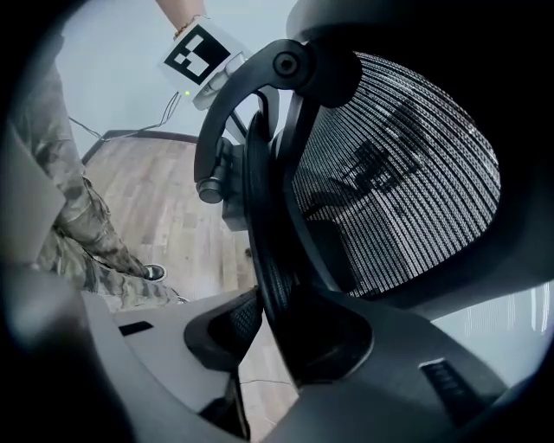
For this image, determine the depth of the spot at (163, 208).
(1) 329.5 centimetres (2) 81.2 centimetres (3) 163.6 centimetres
(2) 81.2 centimetres
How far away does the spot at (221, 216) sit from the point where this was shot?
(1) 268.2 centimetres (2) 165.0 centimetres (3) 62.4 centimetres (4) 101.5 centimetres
(4) 101.5 centimetres
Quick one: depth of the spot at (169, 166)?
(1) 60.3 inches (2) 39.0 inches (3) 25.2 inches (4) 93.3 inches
(2) 39.0 inches
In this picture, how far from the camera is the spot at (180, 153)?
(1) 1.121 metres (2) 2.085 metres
(1) 1.121 metres
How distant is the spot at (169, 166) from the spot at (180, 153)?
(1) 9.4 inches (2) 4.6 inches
(1) 9.4 inches
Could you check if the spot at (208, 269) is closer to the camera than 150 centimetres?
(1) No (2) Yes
(2) Yes
